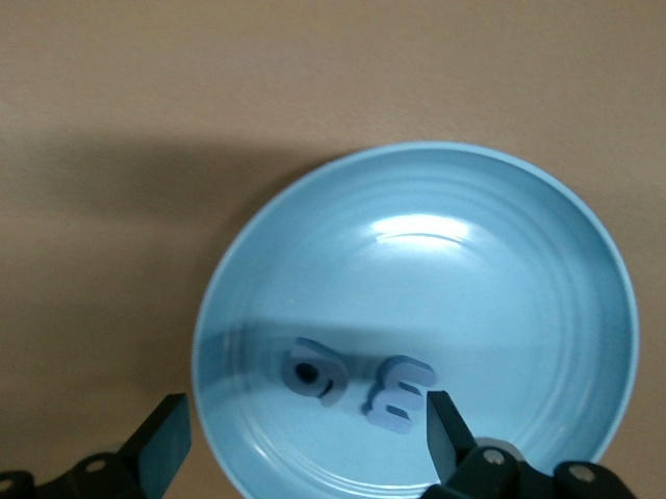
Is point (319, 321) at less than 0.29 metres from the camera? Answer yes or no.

Yes

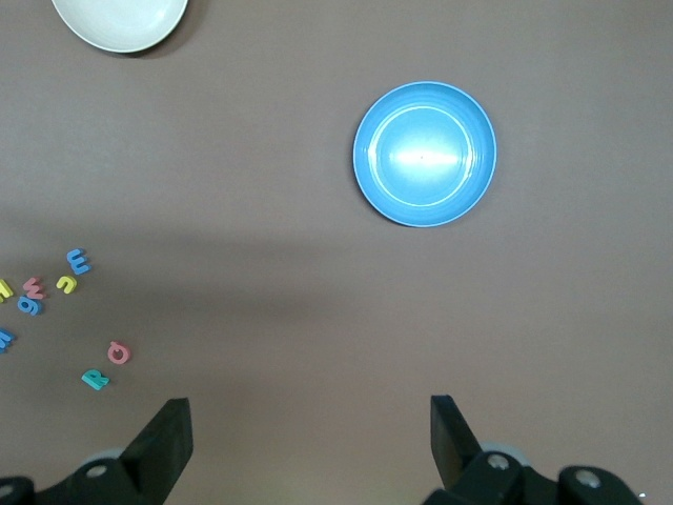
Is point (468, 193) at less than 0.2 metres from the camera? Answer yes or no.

No

